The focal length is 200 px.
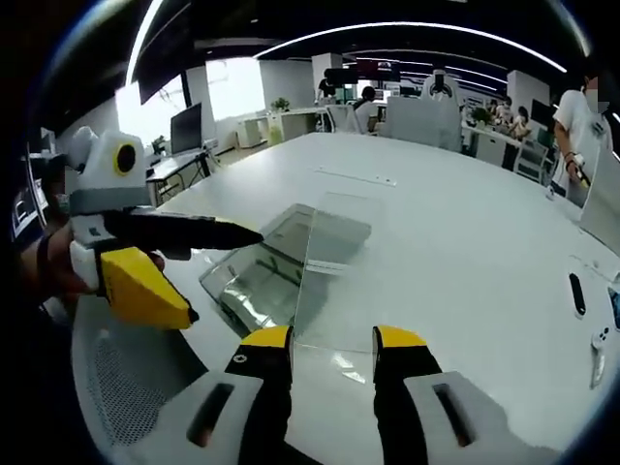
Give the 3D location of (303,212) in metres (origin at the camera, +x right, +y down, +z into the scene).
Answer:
(-0.044, -0.044, 0.386)

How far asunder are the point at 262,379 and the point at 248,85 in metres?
5.637

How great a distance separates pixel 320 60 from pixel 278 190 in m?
6.060

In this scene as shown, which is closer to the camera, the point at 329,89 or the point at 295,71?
the point at 329,89

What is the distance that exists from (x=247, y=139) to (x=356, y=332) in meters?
4.816

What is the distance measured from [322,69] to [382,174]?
19.377 ft

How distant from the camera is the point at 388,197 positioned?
489mm

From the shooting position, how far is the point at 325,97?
4028 millimetres

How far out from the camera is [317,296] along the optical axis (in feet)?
0.922

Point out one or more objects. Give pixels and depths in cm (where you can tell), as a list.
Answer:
- white tabletop (465,242): 33.8 cm
- transparent fixture (254,275)
- clear divider (334,262)

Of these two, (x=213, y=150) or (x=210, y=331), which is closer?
(x=210, y=331)

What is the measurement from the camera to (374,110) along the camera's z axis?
210.2 centimetres

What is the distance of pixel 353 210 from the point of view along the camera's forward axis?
45.2 cm

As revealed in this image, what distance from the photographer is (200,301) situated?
27.8 cm

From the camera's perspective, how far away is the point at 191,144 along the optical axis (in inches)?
29.47

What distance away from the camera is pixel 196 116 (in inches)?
26.62

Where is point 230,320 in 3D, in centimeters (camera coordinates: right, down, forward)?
(-14.0, 12.2, 25.5)

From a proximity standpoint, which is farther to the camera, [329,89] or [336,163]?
[329,89]
